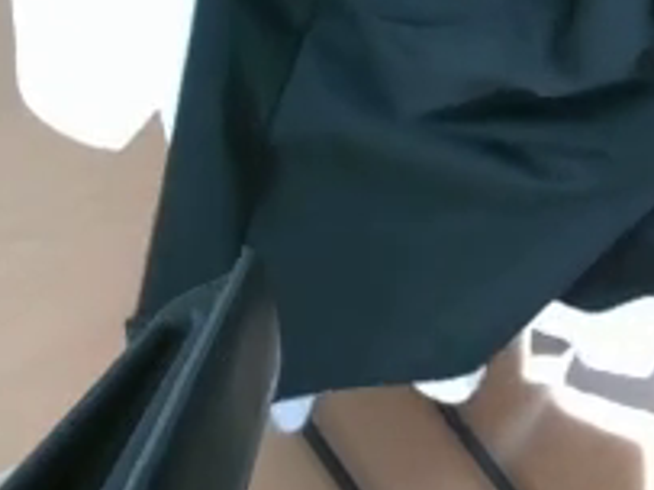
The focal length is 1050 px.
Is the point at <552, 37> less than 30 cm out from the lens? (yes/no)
no
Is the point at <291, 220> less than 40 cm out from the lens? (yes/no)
no
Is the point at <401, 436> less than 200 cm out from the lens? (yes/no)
yes
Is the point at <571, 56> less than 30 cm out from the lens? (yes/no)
no
